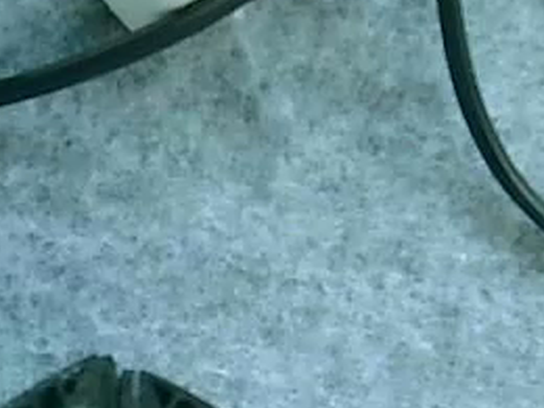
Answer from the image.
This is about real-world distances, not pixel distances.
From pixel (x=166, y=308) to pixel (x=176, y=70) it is 39 millimetres.
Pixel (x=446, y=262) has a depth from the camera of 155 millimetres.
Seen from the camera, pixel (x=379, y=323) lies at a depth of 151 millimetres.
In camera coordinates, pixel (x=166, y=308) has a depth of 147 millimetres.
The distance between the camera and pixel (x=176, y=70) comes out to 154 millimetres.
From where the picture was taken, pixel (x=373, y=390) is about 149 millimetres away.
